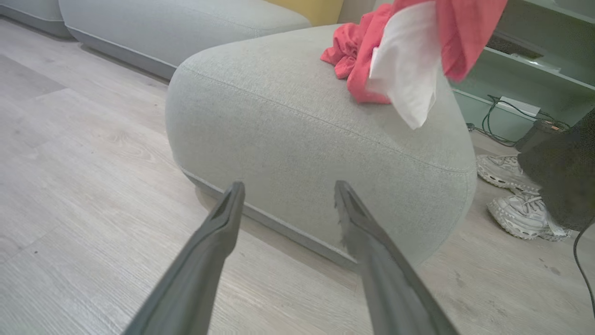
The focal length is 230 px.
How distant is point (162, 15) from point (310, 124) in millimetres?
881

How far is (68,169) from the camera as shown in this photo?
23.04 inches

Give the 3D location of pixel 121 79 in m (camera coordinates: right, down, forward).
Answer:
(-0.786, -0.368, 1.002)

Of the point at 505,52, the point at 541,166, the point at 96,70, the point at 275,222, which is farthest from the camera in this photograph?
the point at 505,52

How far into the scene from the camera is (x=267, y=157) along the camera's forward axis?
0.390 meters

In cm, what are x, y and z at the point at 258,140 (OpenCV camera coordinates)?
(-6.2, -3.5, 38.3)

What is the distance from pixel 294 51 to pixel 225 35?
447mm

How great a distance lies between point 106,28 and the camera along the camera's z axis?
997mm

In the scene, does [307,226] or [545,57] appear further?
[545,57]

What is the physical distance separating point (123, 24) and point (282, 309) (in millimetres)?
1237

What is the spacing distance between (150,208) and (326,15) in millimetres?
1177

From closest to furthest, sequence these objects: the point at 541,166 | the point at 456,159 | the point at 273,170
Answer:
the point at 456,159
the point at 273,170
the point at 541,166

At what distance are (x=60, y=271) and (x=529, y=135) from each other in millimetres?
2078

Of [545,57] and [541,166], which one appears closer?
[541,166]

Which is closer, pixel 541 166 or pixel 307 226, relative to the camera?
pixel 307 226

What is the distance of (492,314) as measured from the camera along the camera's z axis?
51.4cm

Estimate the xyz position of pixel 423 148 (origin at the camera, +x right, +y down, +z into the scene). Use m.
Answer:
(0.184, -0.018, 0.323)

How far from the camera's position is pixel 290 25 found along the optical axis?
921 millimetres

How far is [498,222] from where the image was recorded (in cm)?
75.7

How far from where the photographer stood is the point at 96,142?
26.86 inches

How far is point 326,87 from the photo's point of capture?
1.230ft

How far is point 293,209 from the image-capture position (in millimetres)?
424
